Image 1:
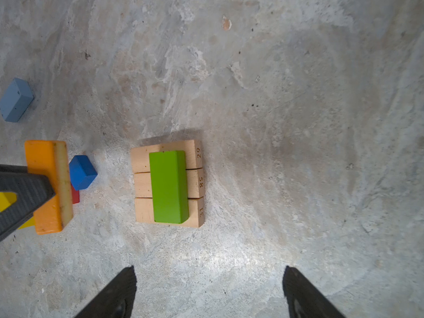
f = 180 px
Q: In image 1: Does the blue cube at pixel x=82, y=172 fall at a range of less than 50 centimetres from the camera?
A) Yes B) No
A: A)
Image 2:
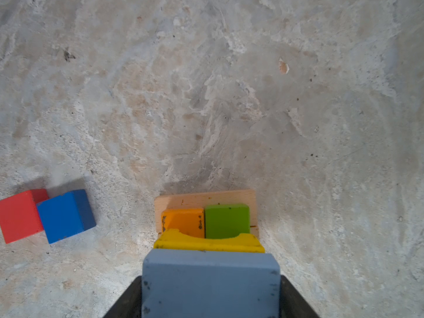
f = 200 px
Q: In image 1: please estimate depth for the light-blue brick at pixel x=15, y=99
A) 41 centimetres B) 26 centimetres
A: B)
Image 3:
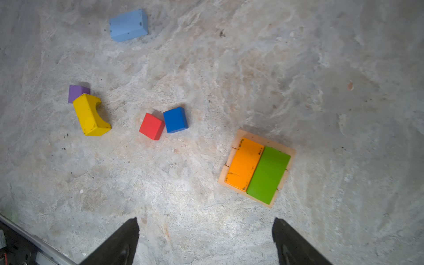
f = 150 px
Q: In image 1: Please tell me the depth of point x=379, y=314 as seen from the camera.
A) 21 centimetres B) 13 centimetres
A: B)
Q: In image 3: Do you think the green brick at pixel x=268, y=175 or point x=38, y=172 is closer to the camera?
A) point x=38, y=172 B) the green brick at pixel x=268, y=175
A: B)
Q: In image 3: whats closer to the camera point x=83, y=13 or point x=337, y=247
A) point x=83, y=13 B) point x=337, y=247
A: B)
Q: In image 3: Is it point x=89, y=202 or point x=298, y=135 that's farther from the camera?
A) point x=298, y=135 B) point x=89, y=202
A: B)
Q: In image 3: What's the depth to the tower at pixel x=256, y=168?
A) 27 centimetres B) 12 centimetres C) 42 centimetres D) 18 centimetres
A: D)
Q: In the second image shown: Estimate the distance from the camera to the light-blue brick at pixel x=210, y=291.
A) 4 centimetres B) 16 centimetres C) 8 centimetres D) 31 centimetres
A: C)
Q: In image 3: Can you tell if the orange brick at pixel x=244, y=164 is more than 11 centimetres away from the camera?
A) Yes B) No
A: A)
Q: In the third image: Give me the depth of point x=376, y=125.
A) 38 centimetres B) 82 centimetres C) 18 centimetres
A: C)
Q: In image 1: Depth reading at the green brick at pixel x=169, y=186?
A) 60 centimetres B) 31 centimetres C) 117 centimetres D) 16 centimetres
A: D)
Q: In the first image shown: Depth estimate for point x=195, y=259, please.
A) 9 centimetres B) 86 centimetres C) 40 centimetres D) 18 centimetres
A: D)
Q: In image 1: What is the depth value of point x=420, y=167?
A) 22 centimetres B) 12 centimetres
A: B)
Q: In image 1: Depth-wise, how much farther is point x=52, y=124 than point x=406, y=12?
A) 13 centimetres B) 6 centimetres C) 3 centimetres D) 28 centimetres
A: A)
